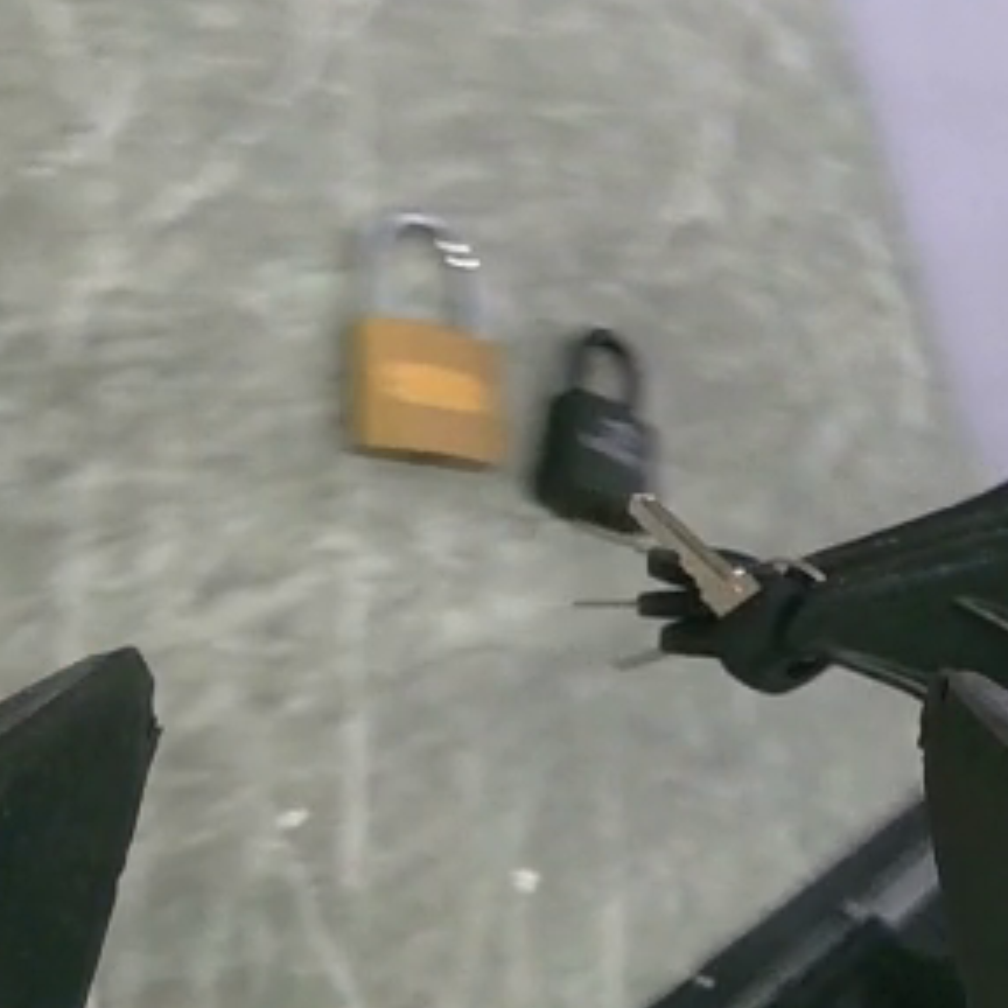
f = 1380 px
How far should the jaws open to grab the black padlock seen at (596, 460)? 4.8 centimeters
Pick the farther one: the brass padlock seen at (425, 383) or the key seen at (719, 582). the brass padlock
